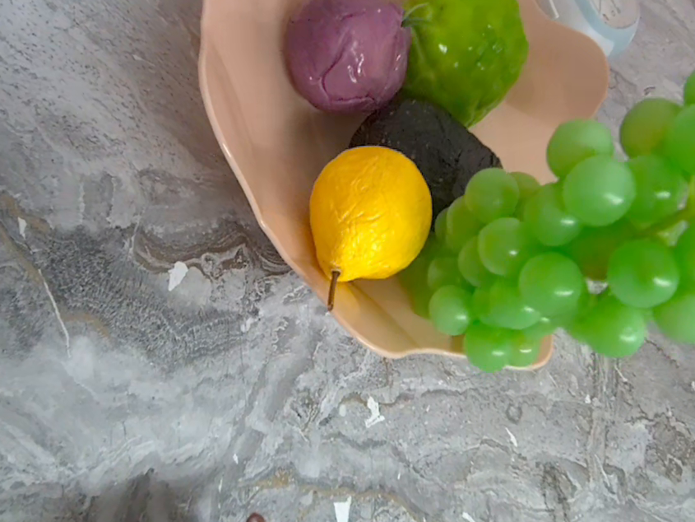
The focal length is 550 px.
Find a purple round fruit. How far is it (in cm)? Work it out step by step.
Pixel: (348, 39)
Edges: (284, 50), (409, 50)
Span in pixels = 409 - 284 = 125 px
Actual span ≈ 5.8 cm
Distance = focal length × actual span / span in pixels = 550 × 5.8 / 125 = 25.5 cm
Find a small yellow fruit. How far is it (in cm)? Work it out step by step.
Pixel: (370, 211)
Edges: (309, 217), (430, 207)
Span in pixels = √((430 - 309)² + (217 - 207)²) = 121 px
Actual span ≈ 5.1 cm
Distance = focal length × actual span / span in pixels = 550 × 5.1 / 121 = 23.2 cm
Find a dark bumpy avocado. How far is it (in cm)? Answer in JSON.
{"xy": [414, 125], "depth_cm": 25.6}
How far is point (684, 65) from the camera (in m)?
0.543
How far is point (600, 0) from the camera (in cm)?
41.5
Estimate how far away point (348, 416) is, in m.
0.275
